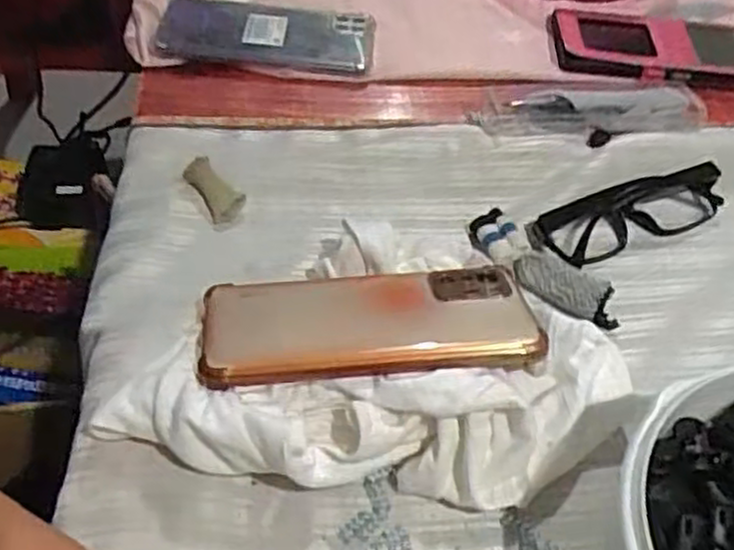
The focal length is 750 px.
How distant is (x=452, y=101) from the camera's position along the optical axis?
56.7 centimetres

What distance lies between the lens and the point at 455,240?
1.494 feet

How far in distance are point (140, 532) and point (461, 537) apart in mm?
141

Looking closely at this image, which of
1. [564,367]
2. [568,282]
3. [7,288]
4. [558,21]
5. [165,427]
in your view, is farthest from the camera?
[7,288]

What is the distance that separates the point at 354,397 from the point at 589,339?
135 mm

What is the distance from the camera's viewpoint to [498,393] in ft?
1.108

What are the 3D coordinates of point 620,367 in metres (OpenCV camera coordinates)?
(0.127, 0.047, 0.379)

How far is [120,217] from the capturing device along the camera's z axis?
46.5 centimetres

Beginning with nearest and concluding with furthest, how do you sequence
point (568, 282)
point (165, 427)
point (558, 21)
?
point (165, 427), point (568, 282), point (558, 21)

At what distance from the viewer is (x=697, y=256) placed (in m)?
0.467

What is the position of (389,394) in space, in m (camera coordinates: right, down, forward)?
(0.010, 0.054, 0.340)

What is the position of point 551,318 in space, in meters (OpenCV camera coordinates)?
(0.092, 0.022, 0.377)

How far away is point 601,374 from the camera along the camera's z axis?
1.222ft

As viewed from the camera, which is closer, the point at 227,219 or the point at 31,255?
the point at 227,219

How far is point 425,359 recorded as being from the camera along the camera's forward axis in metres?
0.351

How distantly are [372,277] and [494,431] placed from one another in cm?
10.9

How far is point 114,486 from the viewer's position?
1.109 ft

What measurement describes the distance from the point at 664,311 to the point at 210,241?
26.8cm

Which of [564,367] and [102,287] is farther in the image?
[102,287]

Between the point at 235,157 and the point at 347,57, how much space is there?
14.1 cm

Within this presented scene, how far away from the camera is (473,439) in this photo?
1.129 feet

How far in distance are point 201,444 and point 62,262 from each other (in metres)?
0.525

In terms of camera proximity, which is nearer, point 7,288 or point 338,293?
point 338,293
